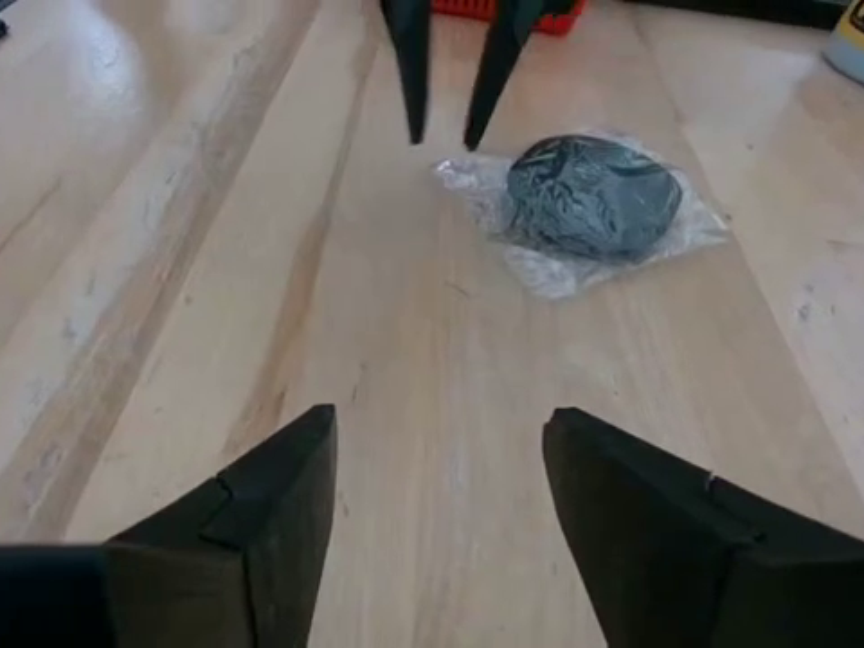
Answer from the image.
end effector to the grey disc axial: 0.15 metres.
